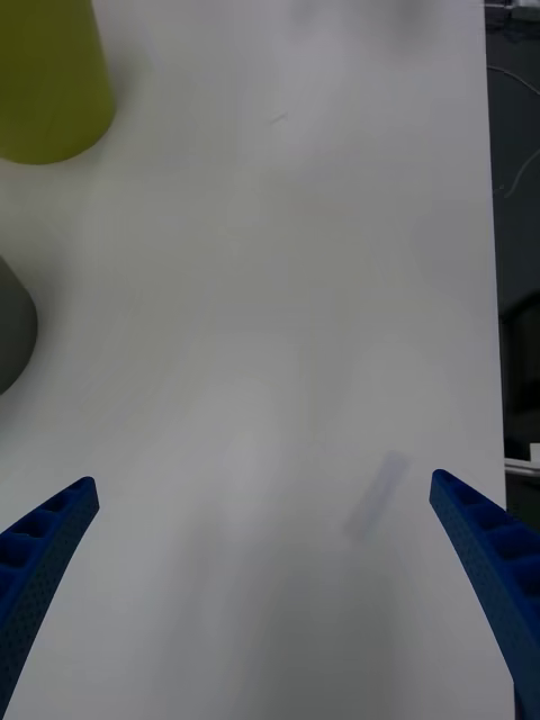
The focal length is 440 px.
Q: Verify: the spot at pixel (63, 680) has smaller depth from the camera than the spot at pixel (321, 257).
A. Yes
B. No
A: A
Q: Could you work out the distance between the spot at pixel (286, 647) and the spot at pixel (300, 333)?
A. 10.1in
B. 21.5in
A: A
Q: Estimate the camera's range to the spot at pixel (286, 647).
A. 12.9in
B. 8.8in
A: A
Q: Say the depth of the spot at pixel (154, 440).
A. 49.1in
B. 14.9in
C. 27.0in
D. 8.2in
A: B
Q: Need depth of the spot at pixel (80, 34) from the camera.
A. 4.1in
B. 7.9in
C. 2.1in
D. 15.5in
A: D
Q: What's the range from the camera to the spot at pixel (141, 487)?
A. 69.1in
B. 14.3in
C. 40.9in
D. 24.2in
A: B
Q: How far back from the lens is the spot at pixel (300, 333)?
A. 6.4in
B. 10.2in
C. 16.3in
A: C
